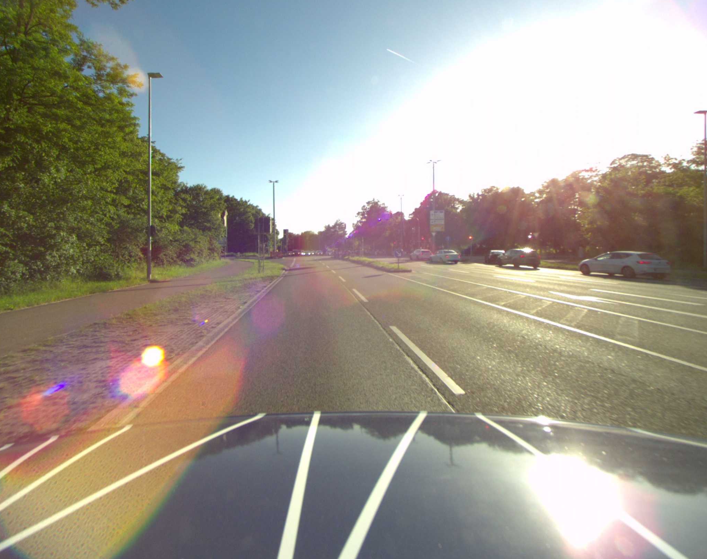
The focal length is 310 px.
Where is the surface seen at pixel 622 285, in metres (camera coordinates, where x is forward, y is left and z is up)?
(14.32, -10.81, -0.16)

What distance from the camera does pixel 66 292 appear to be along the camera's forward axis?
978 cm

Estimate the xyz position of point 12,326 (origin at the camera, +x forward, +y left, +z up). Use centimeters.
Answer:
(625, 763, -106)

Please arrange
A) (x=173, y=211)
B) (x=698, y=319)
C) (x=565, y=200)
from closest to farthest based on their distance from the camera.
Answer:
(x=698, y=319) < (x=173, y=211) < (x=565, y=200)

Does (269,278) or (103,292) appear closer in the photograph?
(103,292)

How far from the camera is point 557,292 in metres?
11.6

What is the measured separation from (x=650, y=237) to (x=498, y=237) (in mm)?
50423

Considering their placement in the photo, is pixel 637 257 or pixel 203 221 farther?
pixel 203 221

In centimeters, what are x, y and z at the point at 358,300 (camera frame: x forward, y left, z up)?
(998, -7, -65)

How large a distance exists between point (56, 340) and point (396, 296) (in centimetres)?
889

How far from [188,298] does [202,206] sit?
1994 cm

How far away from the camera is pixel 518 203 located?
78343 millimetres

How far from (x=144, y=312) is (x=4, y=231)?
542cm

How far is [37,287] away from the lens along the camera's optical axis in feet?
31.8

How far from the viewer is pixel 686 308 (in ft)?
28.7

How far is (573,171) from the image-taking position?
74741 mm

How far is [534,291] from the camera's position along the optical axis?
38.7 ft

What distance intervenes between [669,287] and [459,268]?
11.5 m

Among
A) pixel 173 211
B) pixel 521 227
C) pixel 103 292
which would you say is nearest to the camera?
pixel 103 292

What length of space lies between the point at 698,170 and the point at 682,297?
3428 cm

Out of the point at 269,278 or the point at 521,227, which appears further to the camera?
the point at 521,227

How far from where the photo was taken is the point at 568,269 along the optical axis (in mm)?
25779

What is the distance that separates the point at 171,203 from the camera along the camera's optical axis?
78.8 ft
